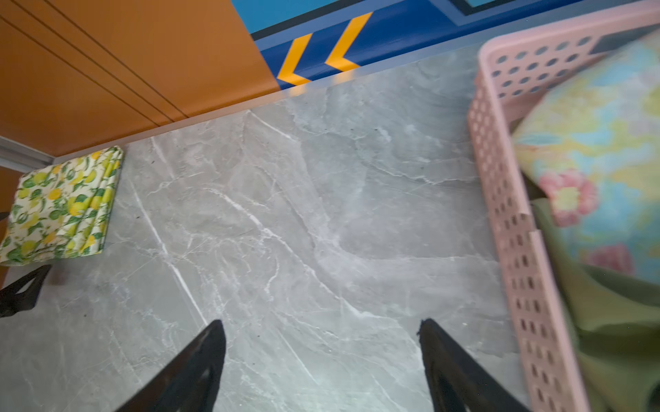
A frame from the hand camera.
What forward distance along the gripper's pointing direction separates the fingertips from the pastel floral skirt at (589, 142) in centimeters? Round it.

12 centimetres

If the end effector travels 20 centimetres straight along where it's pointed, does it stop short of the basket at (500, 199)? Reply YES or NO.

NO

Estimate the sideways and vertical offset of the pastel floral skirt at (589, 142) from the gripper's line of sight. Use centimeters. Round it.

right: 21 centimetres / up: 4 centimetres

Is the gripper more to the left than the basket at (500, 199) is? Reply YES or NO.

YES

